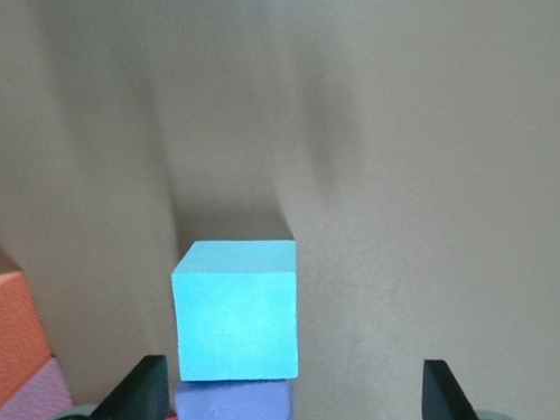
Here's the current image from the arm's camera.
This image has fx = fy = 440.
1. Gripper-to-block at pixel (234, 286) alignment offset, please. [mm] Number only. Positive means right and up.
(-30, 29)
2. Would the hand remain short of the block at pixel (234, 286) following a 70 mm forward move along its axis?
no
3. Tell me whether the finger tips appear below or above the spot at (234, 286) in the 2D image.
below
